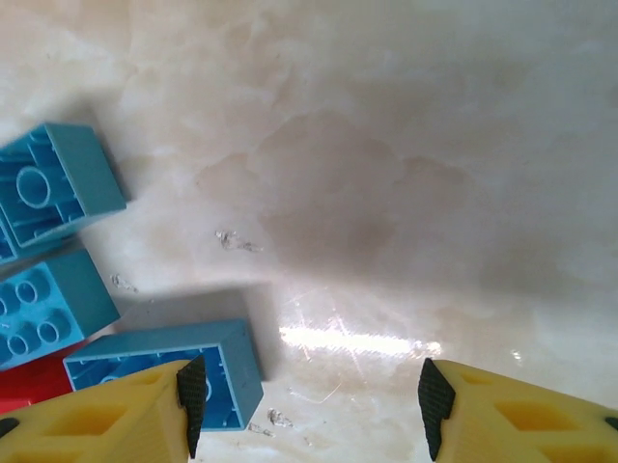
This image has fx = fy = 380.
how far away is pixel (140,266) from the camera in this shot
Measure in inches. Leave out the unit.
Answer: 5.8
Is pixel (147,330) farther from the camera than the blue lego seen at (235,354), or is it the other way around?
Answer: pixel (147,330)
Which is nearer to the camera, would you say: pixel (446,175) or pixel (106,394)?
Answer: pixel (106,394)
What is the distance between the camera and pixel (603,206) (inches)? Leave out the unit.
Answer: 4.2
